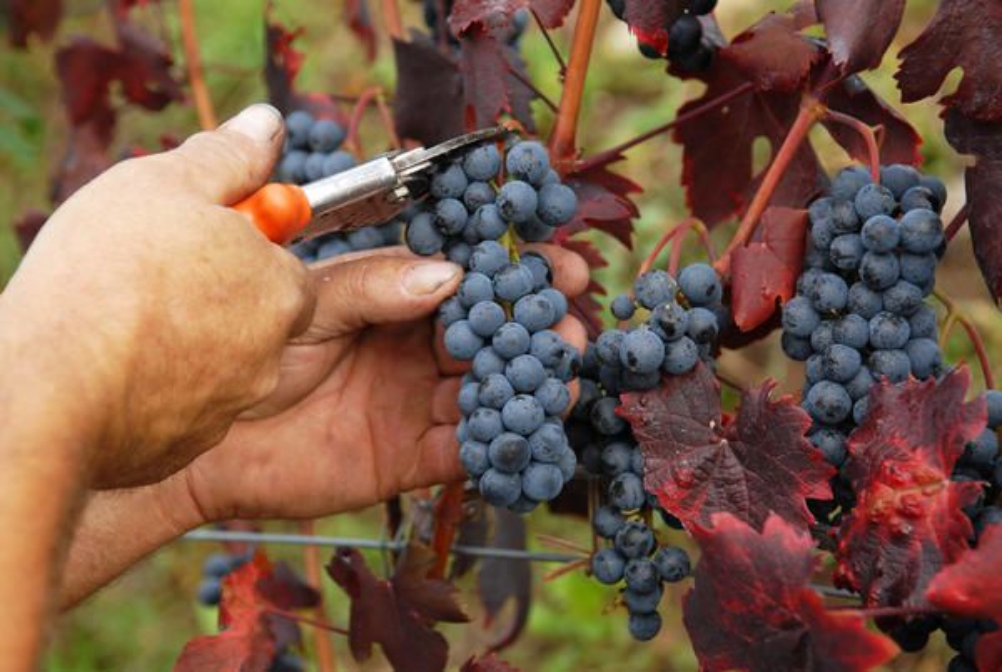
Estimate how far from the lens the pruning shears is. Give it in centimeters.

70.6 centimeters

i need the depth for the red grape leaf located at (907,488)
Give it in centimeters.

63.3 centimeters

So how far away from us is the grape stem located at (662,129) in this picture (centimeters)?

77.6 centimeters

Where along the depth axis is the surface at (748,480), counting from the camera (centimeters)?

67.9 centimeters

i need the depth for the bunch of grapes located at (615,442)
Give it in centimeters.

72.0 centimeters

In this picture, how far from the camera is the surface at (707,442) (centimeters)?

68.8 centimeters

